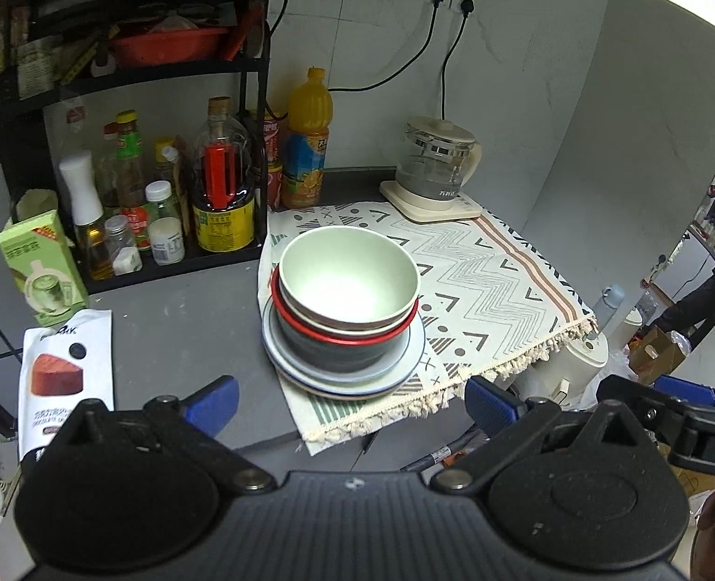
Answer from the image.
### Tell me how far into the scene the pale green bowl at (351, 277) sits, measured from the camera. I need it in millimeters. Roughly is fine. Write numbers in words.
Four hundred thirty-six millimetres.

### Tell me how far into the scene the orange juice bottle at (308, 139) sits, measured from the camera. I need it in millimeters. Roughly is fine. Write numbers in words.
Five hundred eighty millimetres.

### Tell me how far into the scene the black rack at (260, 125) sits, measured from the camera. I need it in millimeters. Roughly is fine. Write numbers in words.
Four hundred forty-six millimetres.

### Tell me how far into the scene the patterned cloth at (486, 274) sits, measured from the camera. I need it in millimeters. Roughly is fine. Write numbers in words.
Six hundred thirty-three millimetres.

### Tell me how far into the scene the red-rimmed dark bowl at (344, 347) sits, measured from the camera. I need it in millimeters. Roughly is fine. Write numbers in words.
Three hundred forty millimetres.

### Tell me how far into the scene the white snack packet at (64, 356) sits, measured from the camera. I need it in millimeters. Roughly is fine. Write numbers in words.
Three hundred five millimetres.

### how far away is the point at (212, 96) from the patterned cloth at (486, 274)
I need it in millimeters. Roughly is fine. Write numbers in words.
Six hundred nine millimetres.

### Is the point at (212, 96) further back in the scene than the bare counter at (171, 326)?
Yes.

